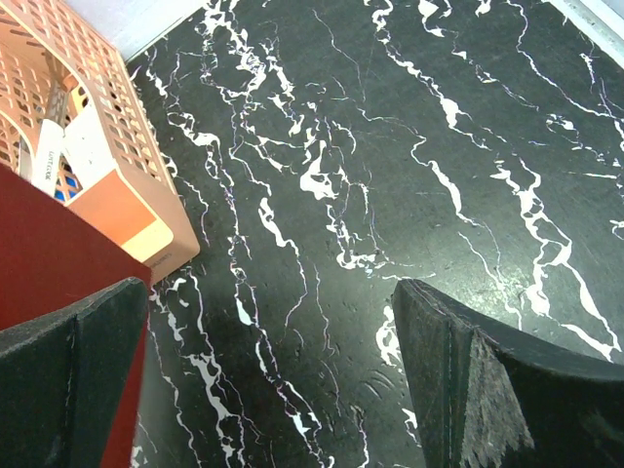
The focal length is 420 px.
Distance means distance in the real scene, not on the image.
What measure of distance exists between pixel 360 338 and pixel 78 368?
0.818 feet

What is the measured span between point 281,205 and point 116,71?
0.279 m

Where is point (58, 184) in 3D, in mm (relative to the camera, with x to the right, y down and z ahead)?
(-248, -48, 401)

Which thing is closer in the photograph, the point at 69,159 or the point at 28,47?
the point at 69,159

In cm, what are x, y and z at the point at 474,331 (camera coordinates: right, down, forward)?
(3.5, 2.1, 9.3)

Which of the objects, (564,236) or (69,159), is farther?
(69,159)

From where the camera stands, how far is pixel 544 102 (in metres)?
0.327

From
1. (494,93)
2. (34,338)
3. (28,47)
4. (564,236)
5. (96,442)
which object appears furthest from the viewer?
(28,47)

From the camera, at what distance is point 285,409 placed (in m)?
0.327

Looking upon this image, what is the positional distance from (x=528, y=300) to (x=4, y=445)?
0.983ft

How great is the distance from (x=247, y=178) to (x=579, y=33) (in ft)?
0.963

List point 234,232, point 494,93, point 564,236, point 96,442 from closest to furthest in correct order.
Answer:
point 96,442 → point 564,236 → point 494,93 → point 234,232

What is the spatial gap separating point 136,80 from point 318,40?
234mm

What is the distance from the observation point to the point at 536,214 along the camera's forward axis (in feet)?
1.005

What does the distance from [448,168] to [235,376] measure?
24.2cm

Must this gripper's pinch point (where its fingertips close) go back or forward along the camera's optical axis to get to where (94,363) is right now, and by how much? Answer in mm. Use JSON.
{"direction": "back", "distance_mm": 44}

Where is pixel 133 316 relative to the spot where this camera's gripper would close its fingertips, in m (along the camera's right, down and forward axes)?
(-0.042, 0.008, -0.015)

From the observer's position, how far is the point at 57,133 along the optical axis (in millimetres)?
404

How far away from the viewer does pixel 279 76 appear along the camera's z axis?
0.424m

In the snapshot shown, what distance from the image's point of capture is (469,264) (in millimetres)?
312

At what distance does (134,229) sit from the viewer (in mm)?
418

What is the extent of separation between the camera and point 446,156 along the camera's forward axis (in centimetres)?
34.1

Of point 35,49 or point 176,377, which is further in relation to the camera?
point 35,49

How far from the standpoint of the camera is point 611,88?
31.3cm

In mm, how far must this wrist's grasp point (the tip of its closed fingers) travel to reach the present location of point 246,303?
224

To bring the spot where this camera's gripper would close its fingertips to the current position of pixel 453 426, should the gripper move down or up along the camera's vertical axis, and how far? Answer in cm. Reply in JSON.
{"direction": "down", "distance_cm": 2.7}

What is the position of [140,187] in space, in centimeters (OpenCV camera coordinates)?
(-14.8, -4.0, 35.8)
